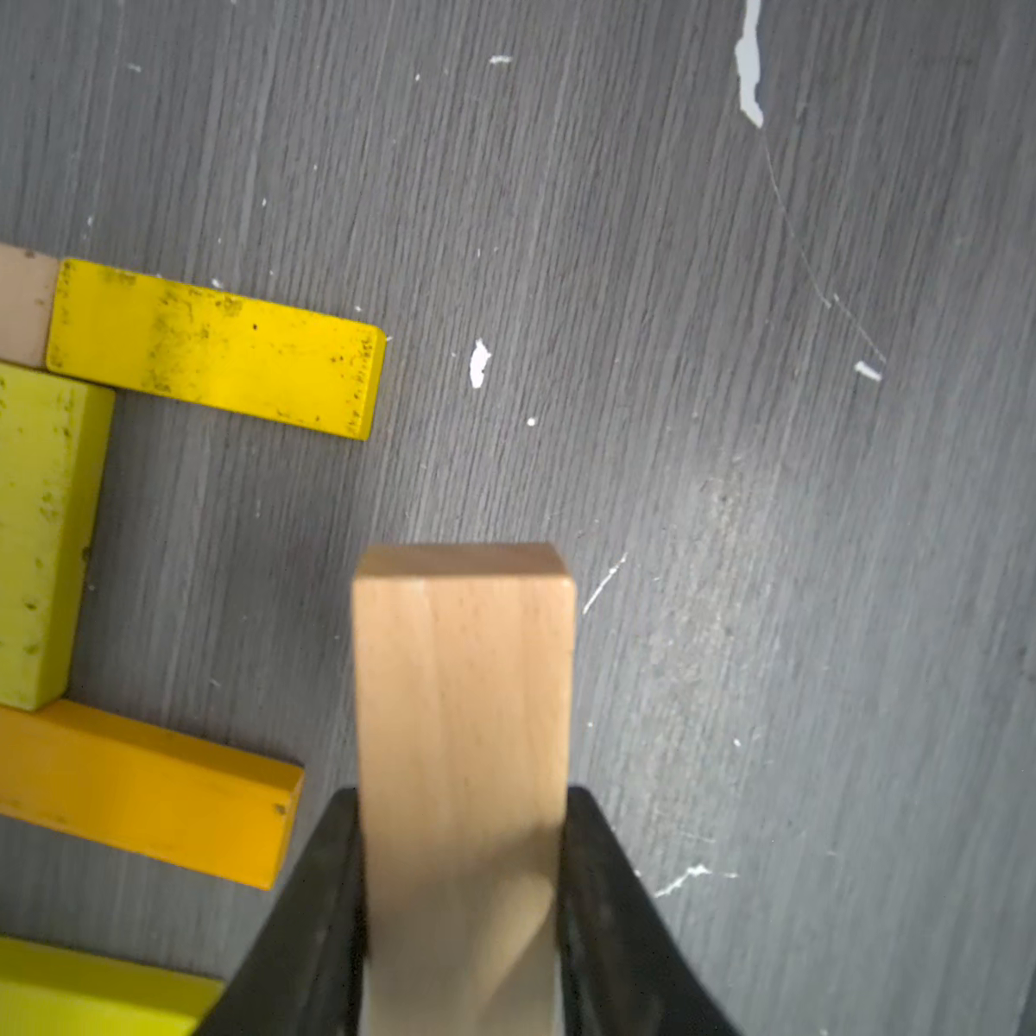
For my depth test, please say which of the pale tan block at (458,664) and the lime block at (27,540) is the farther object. The lime block
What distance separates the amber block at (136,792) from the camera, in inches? 6.5 in
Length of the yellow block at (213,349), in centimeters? 9.2 cm
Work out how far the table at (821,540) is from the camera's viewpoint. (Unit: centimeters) 17.3 cm
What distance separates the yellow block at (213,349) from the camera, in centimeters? 16.0 cm
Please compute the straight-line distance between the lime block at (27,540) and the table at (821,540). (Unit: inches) 9.0 in
